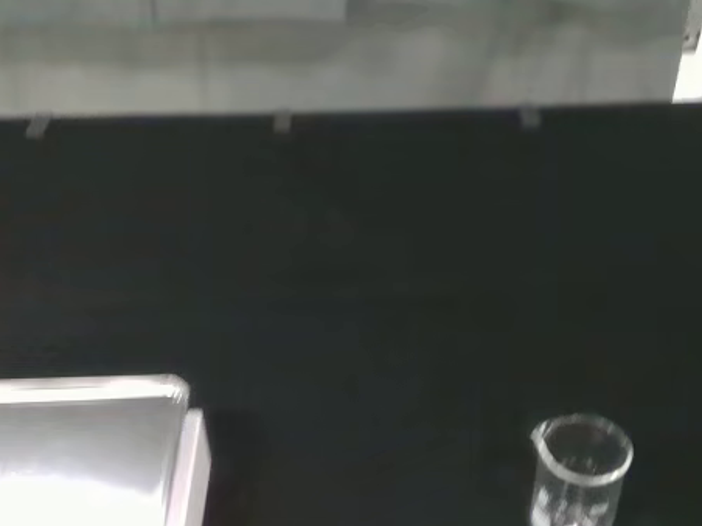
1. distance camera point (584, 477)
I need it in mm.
approx. 543 mm
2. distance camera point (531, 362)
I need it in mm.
approx. 736 mm
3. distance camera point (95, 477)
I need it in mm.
approx. 569 mm
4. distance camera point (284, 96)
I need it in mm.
approx. 1314 mm
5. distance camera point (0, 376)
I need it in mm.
approx. 731 mm
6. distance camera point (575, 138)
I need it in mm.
approx. 1021 mm
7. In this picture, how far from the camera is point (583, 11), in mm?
approx. 1267 mm
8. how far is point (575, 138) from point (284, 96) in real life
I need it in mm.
approx. 451 mm
